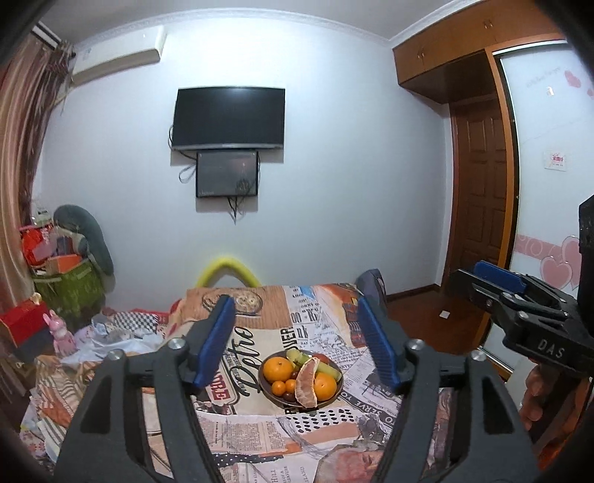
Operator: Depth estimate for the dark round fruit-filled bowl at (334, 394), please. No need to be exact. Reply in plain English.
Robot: About 0.4 m.
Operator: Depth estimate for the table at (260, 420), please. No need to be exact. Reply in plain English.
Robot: About 0.3 m.
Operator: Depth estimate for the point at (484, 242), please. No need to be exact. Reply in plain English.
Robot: About 1.5 m.
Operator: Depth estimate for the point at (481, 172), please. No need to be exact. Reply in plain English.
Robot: About 1.5 m.
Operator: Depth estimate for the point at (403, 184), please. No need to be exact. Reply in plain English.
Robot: About 1.8 m.
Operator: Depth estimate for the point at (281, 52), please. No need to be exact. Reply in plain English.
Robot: About 1.3 m.
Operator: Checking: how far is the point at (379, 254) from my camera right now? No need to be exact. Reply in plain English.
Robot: Roughly 1.8 m from the viewpoint.
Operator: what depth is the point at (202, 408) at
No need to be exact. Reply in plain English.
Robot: About 0.3 m.
